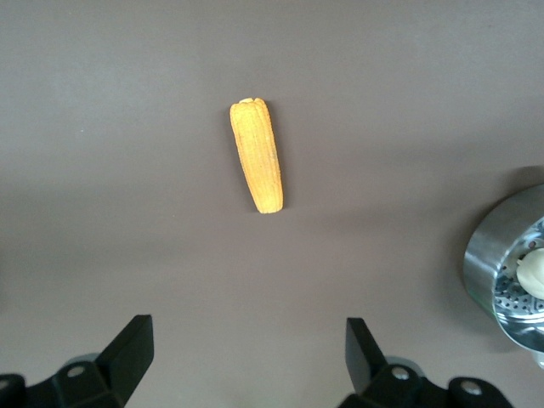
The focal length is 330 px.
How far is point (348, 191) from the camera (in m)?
0.48
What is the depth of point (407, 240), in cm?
50.3
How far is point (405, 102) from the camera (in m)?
0.44
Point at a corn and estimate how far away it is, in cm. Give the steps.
Position in the image: (257, 167)
Endpoints: (246, 98), (269, 212)
Span in the image = √((269 - 246)² + (212 - 98)²) = 116 px
Physical span ≈ 15.4 cm
Depth = focal length × physical span / span in the image = 330 × 15.4 / 116 = 43.8 cm
